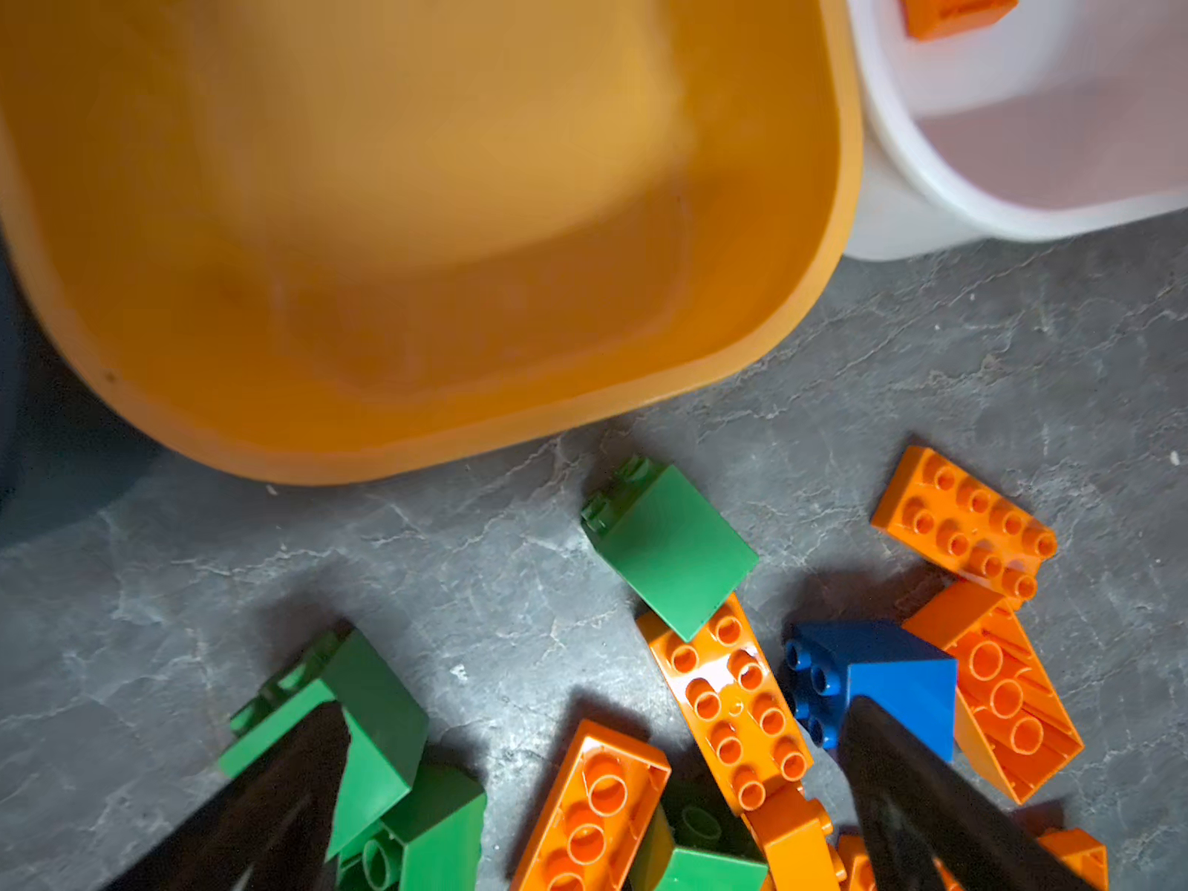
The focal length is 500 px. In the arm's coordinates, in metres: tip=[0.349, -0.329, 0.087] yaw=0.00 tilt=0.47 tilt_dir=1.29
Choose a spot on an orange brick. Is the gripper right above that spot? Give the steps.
Orange brick: at (592, 810)
Spot straight below the gripper: (556, 597)
Offset right in the image ≈ 0.011 m
Offset up in the image ≈ -0.065 m
Image right, in the arm's axes = (cos(yaw), sin(yaw)) = (cos(0.00), sin(0.00)) = (1.000, 0.000)
Image up, in the arm's axes = (-sin(yaw), cos(yaw)) = (0.000, 1.000)
Move = offset right × image right + offset up × image up = 0.011 × (1.000, 0.000) + (-0.065) × (0.000, 1.000) = (0.011, -0.065) m
New position = tip + move = (0.349, -0.329) + (0.011, -0.065) = (0.360, -0.394) m
Distance to move = √(0.011² + (-0.065)²) = 0.066 m
Lined up (within 0.02 m)? 0.066 ≥ 0.02, so no
